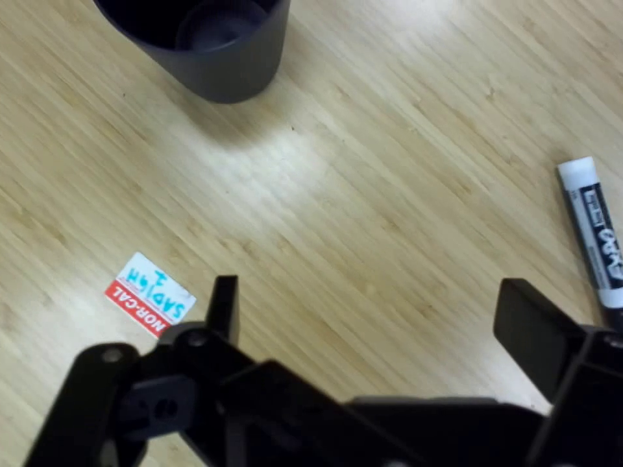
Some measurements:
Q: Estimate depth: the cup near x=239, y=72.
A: 243 millimeters
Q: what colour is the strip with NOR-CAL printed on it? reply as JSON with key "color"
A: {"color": "red"}
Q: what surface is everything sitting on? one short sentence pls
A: Everything is on a light wood-grain surface.
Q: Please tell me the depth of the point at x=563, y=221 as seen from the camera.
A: 310 millimeters
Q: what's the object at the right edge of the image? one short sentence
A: It's an Expo dry-erase marker.
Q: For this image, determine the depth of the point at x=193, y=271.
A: 308 millimeters
